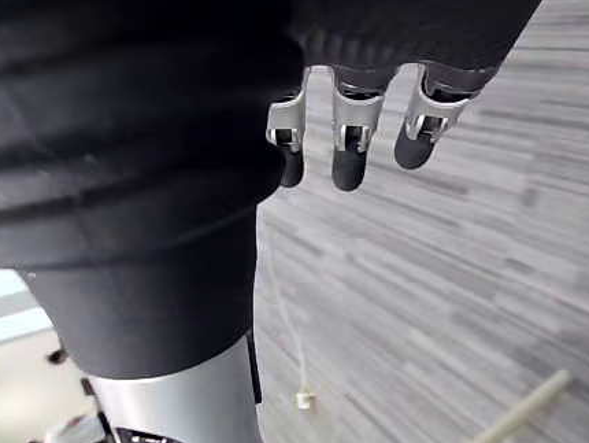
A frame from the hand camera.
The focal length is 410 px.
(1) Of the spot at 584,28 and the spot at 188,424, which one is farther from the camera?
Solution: Measured from the camera, the farther of the spot at 188,424 and the spot at 584,28 is the spot at 584,28.
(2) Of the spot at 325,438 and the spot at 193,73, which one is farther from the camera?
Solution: Measured from the camera, the farther of the spot at 193,73 and the spot at 325,438 is the spot at 325,438.
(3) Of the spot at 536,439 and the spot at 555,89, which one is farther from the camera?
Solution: Measured from the camera, the farther of the spot at 555,89 and the spot at 536,439 is the spot at 536,439.
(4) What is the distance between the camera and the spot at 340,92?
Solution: The distance between the lens and the spot at 340,92 is 143mm.
